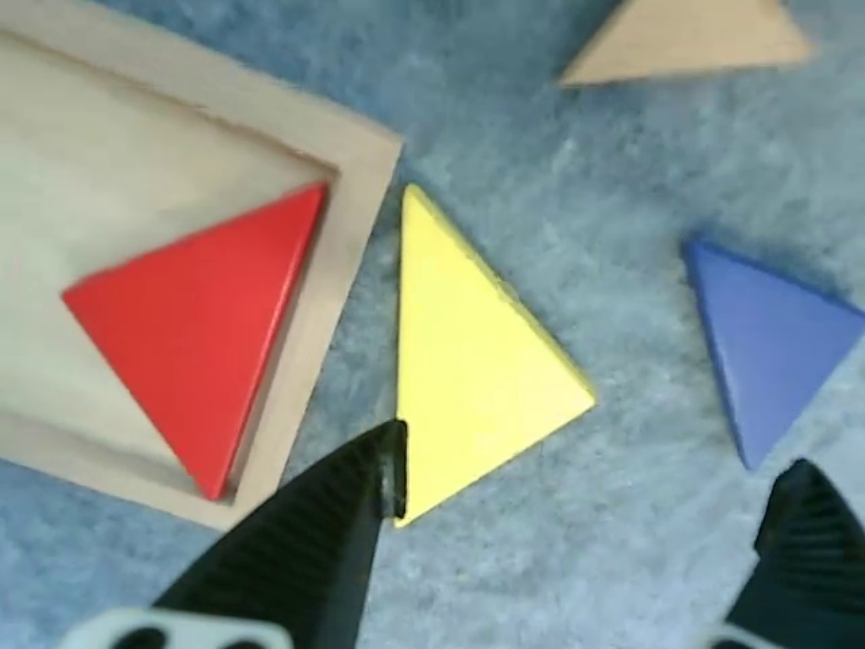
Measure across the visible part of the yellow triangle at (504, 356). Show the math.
Physical size ≈ 4.1 cm
Opposite edges: (398, 356), (566, 356)
Size in the image = 566 - 398 = 168 px
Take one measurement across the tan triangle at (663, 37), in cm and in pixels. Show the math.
Physical size ≈ 3.9 cm
Opposite edges: (586, 44), (799, 26)
Size in the image = √((799 - 586)² + (44 - 26)²) = 214 px
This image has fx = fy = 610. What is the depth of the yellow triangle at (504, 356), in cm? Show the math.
Distance = focal length × physical size / size in the image = 610 × 4.1 / 168 = 14.9 cm
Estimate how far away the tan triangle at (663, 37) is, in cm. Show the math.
Distance = focal length × physical size / size in the image = 610 × 3.9 / 214 = 11.1 cm
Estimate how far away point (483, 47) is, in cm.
12.4
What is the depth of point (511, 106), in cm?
12.9
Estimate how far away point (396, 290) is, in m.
0.148
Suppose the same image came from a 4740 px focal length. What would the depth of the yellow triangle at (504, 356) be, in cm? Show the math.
Distance = focal length × physical size / size in the image = 4740 × 4.1 / 168 = 115.7 cm
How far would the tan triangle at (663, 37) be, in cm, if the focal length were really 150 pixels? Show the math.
Distance = focal length × physical size / size in the image = 150 × 3.9 / 214 = 2.7 cm
